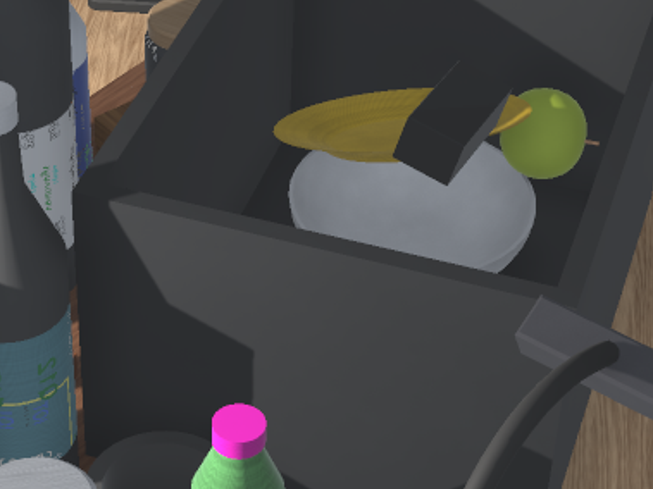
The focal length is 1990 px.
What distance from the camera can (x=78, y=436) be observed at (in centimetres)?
131.1

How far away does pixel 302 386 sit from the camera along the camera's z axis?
1.198 meters

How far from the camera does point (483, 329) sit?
112.6 cm

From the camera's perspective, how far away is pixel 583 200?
1.522 m

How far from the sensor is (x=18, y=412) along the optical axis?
1.195 meters

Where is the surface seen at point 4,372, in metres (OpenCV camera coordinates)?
(-0.191, 0.076, 1.173)

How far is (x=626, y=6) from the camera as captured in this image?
1421mm

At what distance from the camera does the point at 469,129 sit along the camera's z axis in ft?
4.184

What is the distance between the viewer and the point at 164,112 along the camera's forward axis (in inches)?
49.32

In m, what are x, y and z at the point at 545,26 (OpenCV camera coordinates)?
(0.159, -0.158, 1.451)

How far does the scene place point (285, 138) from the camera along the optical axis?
4.547 ft
